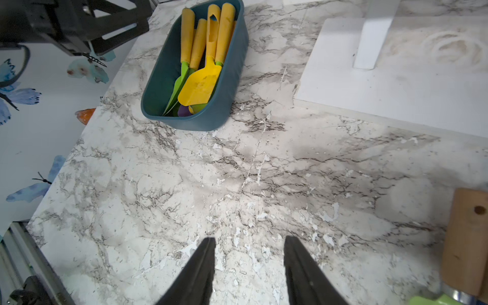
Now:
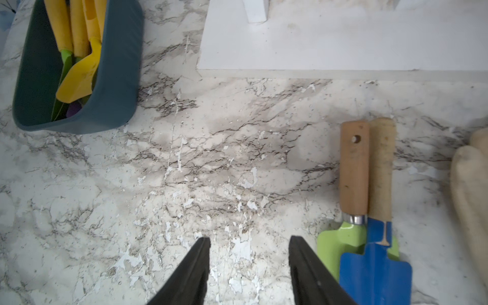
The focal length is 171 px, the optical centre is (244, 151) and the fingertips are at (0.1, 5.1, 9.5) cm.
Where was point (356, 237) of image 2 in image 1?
out of view
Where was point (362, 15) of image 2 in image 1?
[486, 81]
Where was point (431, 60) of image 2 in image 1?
out of view
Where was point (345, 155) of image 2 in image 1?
[460, 223]
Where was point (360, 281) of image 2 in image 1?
out of view
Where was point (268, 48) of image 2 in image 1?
[372, 94]
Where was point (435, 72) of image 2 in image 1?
out of view
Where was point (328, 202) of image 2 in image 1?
[421, 265]
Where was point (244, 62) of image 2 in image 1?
[343, 102]
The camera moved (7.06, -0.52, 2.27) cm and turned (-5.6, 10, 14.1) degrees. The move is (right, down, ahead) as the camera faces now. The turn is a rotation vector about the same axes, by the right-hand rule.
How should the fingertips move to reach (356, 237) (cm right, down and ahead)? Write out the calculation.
In image 1: out of view, so can't triangulate
Depth by eye ≈ 16.0 cm
Right of the camera ≈ 10.5 cm
Down from the camera ≈ 7.5 cm
From the fingertips = (right, down, depth) - fingertips = (10.5, 7.5, 16.0) - (0.1, 5.1, 9.5) = (10.4, 2.4, 6.5) cm
Between the fingers? no
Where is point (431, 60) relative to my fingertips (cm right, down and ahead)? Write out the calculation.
In image 1: out of view, so can't triangulate
Depth by eye ≈ 16.6 cm
Right of the camera ≈ 18.2 cm
Down from the camera ≈ -8.3 cm
From the fingertips = (right, down, depth) - fingertips = (18.2, -8.3, 16.6) - (0.1, 5.1, 9.5) = (18.1, -13.4, 7.1) cm
Between the fingers? no
